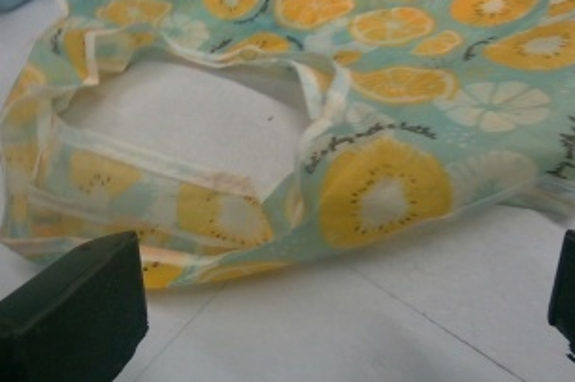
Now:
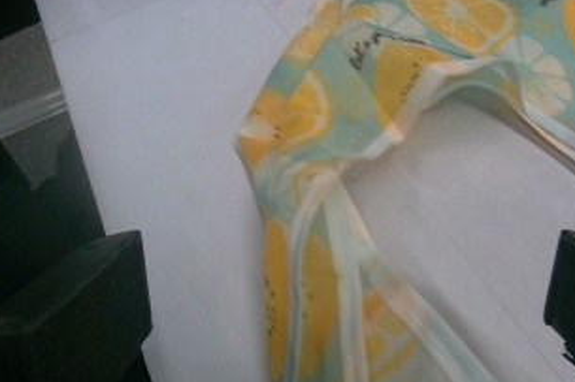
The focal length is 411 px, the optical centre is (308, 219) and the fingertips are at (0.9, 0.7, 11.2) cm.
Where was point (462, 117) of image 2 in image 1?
[147, 67]
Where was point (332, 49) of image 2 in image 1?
[39, 48]
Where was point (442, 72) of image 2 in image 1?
[93, 34]
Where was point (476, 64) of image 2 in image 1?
[121, 28]
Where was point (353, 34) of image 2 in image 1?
[49, 34]
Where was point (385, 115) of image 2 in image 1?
[83, 74]
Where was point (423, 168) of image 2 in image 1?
[122, 101]
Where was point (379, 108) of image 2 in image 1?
[77, 71]
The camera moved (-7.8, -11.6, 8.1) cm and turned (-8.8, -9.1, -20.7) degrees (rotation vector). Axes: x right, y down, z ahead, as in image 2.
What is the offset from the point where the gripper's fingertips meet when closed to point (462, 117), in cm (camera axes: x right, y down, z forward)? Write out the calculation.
In image 1: (147, 67)
Lens distortion: small
Corrected for the turn = (147, 67) rotated by (8.8, 9.1, 20.7) degrees = (284, -40)
Disparity in x = 284 − 462 = -178 px
Pixels from centre = 284 − 308 = -24 px
Depth = (focal length × move right − pixels from centre × move ahead) / disparity = (411 × (-7.8) − (-24) × 8.1) / (-178) = (-3205.8 − (-194.4)) / (-178) = -3011.4 / (-178) = 16.9 cm
Right of the camera = (x − centre x) × depth / focal length = (462 − 308) × 16.9 / 411 = 6.3 cm
Down from the camera = (y − centre y) × depth / focal length = (117 − 219) × 16.9 / 411 = -4.2 cm
Offset = (right, down, depth) − fingertips = (6.3, -4.2, 16.9) − (0.9, 0.7, 11.2) = (5.4, -4.9, 5.7) cm
Would the fingertips close on that exact spot? no
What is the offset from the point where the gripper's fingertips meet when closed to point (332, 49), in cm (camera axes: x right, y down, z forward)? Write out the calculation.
In image 1: (39, 48)
Lens distortion: small
Corrected for the turn = (39, 48) rotated by (8.8, 9.1, 20.7) degrees = (190, -91)
Disparity in x = 190 − 332 = -142 px
Pixels from centre = 190 − 308 = -118 px
Depth = (focal length × move right − pixels from centre × move ahead) / disparity = (411 × (-7.8) − (-118) × 8.1) / (-142) = (-3205.8 − (-955.8)) / (-142) = -2250 / (-142) = 15.8 cm
Right of the camera = (x − centre x) × depth / focal length = (332 − 308) × 15.8 / 411 = 0.9 cm
Down from the camera = (y − centre y) × depth / focal length = (49 − 219) × 15.8 / 411 = -6.5 cm
Offset = (right, down, depth) − fingertips = (0.9, -6.5, 15.8) − (0.9, 0.7, 11.2) = (0.0, -7.2, 4.6) cm
Would the fingertips close on that exact spot? no
